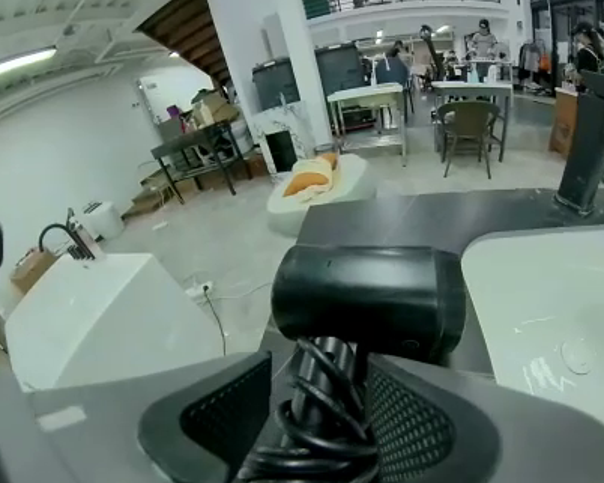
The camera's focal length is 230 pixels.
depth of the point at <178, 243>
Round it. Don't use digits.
Two hundred twenty-five centimetres

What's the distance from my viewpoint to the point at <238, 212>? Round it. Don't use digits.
Two hundred thirty-three centimetres

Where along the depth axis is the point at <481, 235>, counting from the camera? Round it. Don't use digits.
Twenty-two centimetres

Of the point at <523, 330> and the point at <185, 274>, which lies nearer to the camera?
The point at <523, 330>

